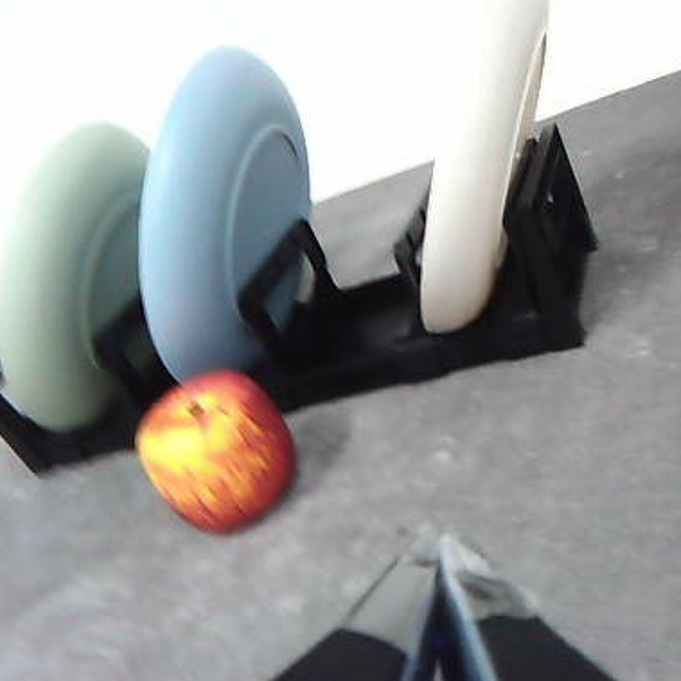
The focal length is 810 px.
### Is the blue plate at pixel 229,171 left or right of the robot hand?
left

### Is the apple left or right of the robot hand?
left

### Along the line the hand is pointing, how far ahead of the fingertips does the apple lie?
22.6 centimeters

### How far away along the pointing direction is the blue plate at pixel 229,171 from the gripper fingertips?
29.7 centimeters

### In the gripper's own frame, where vertically is the blue plate at pixel 229,171 compared with the gripper's line of pointing?
3.2 centimeters up

